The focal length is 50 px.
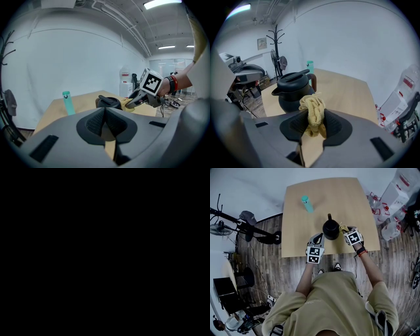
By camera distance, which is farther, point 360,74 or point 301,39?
point 301,39

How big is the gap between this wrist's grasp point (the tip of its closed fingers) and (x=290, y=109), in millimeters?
69

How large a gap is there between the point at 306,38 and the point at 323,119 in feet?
4.528

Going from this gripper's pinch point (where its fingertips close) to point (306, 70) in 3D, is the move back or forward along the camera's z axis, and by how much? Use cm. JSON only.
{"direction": "forward", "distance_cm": 7.4}

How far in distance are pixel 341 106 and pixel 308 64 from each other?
414mm

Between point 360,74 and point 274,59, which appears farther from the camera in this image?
point 274,59

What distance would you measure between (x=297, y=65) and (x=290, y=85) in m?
1.521

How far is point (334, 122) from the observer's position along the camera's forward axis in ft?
0.222

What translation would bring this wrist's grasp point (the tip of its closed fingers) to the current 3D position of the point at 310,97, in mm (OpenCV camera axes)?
(-5, -23, 12)

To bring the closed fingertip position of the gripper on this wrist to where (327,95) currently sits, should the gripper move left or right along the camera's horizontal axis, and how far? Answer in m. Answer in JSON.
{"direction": "right", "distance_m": 0.094}

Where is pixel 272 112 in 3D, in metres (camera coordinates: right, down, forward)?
(-0.291, 0.189, 0.250)

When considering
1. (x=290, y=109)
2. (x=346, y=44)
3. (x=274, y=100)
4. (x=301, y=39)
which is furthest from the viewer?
(x=301, y=39)

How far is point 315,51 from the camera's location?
923 millimetres

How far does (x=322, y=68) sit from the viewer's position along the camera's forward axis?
1004mm

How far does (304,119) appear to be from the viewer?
0.272ft

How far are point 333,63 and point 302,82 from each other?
0.872 meters

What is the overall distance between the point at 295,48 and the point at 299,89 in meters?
1.583

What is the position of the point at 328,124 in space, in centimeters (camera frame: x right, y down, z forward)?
(2.3, 7.7, 8.1)

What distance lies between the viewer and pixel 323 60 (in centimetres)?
91.9

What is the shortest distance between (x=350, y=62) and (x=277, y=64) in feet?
4.647

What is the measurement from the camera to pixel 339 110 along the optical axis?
0.269 m

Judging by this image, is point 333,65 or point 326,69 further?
point 326,69

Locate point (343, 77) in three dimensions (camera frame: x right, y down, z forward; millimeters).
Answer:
(408, -97, 679)

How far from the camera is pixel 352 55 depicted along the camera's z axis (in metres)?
0.596

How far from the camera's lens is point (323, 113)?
0.316 ft

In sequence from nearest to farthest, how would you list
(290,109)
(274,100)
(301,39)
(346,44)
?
(290,109), (274,100), (346,44), (301,39)

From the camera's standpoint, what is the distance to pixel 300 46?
1050 mm
